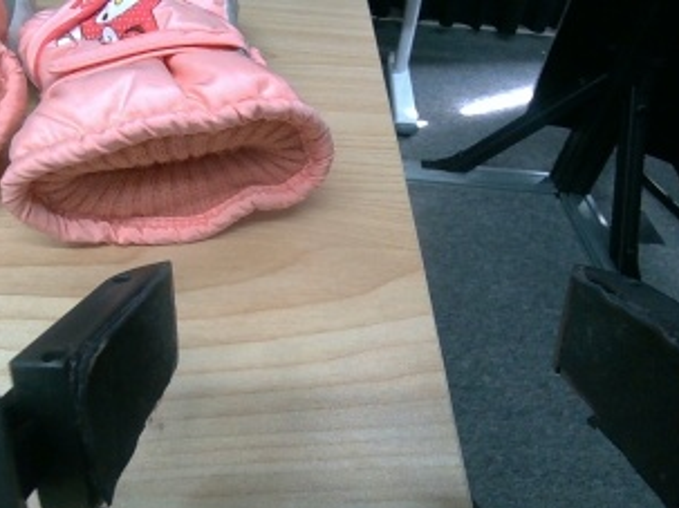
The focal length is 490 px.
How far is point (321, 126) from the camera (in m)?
0.155
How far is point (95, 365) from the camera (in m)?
0.066
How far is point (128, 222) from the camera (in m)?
0.162
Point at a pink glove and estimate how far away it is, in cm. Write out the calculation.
Location: (171, 139)
Edge pixels: (25, 121), (321, 121)
Span in the image = 321 - 25 = 296 px
True span ~ 8.8 cm
Distance from the camera = focal length * true span / span in the image = 490 * 8.8 / 296 = 14.6 cm
